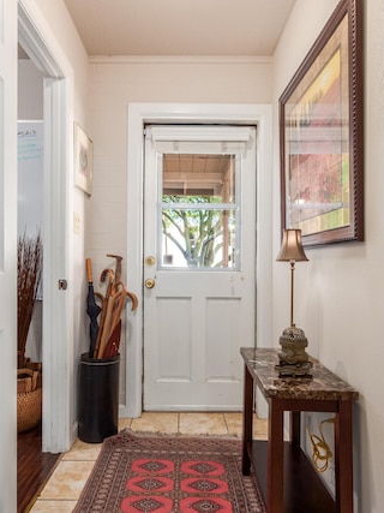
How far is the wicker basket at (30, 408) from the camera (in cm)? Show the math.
Endpoints: (29, 392), (29, 431)
True span ~ 23.3 cm
Span in the image = 431 - 392 = 39 px
Focal length ~ 410 px
Distance = focal length * true span / span in the image = 410 * 23.3 / 39 = 244.9 cm
